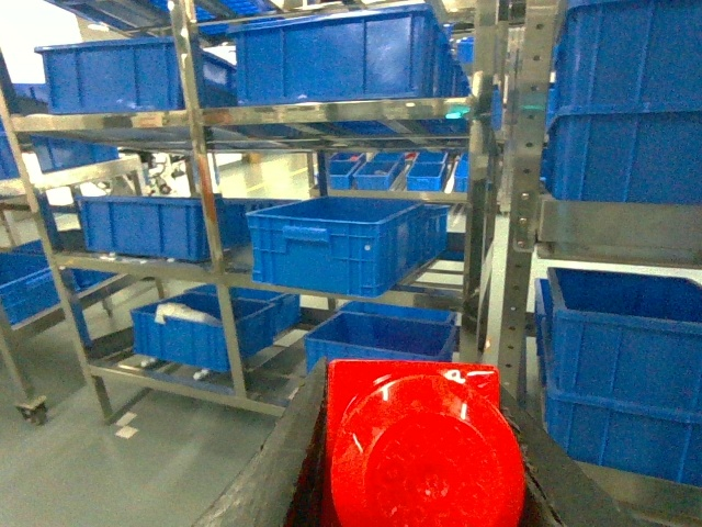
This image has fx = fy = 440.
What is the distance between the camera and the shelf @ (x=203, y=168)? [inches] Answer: 42.5
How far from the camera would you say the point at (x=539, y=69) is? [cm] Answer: 79.2
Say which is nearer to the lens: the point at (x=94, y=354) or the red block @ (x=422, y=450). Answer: red block @ (x=422, y=450)
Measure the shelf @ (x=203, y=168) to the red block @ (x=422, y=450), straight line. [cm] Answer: 112.5
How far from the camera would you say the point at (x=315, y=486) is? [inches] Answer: 2.9
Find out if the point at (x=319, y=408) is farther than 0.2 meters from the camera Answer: no
